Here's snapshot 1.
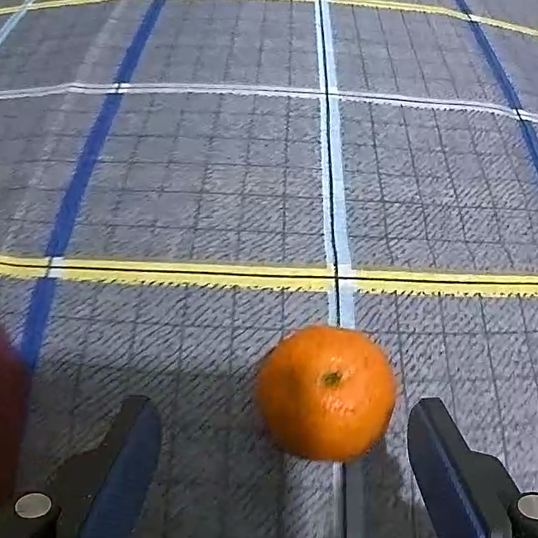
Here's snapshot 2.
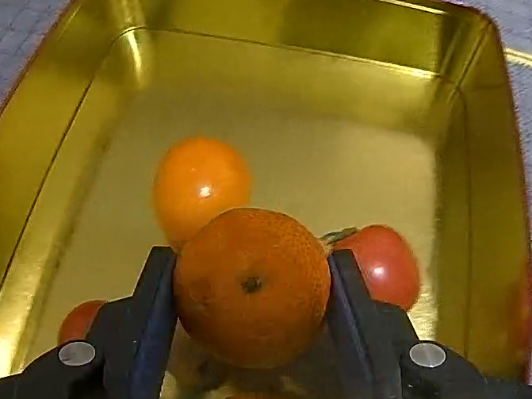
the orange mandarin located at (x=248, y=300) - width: 3.4 cm
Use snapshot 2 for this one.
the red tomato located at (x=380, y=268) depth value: 14.5 cm
